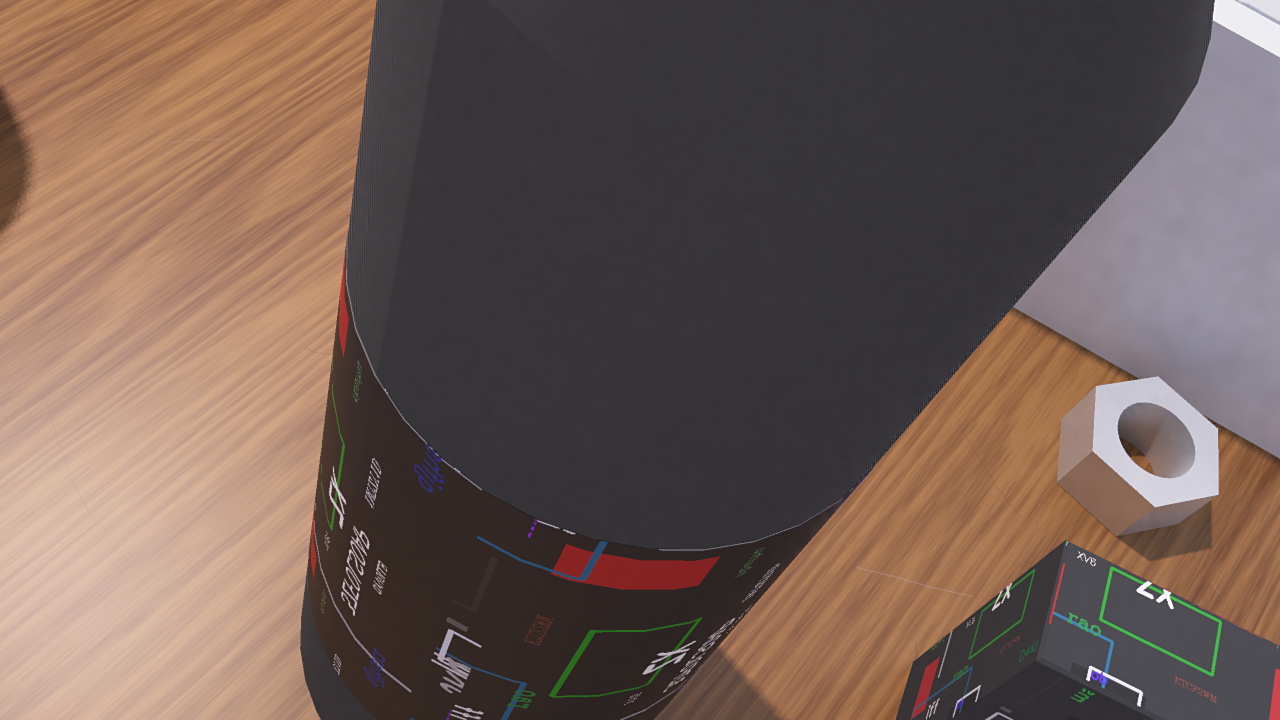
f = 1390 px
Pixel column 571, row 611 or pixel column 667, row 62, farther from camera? Pixel column 571, row 611.
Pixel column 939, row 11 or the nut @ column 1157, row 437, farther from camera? The nut @ column 1157, row 437.
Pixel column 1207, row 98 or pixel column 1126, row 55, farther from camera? Pixel column 1207, row 98.
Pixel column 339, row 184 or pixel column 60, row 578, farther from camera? Pixel column 339, row 184.
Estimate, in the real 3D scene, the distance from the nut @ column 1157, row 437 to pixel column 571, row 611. Around 0.260 meters.
